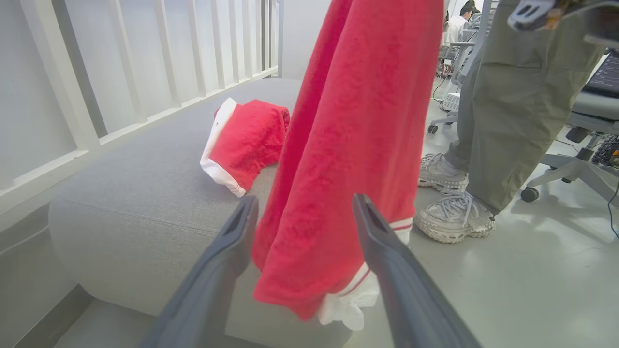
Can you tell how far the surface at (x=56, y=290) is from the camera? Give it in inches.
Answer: 19.4 inches
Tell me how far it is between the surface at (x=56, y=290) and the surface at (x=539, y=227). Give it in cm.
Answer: 154.1 centimeters
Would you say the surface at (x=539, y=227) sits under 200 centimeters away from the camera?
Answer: Yes
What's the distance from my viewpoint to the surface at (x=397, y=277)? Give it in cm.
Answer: 6.4 centimeters
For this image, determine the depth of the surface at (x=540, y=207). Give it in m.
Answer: 1.005 meters
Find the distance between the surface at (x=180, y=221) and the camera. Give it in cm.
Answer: 34.4 centimeters
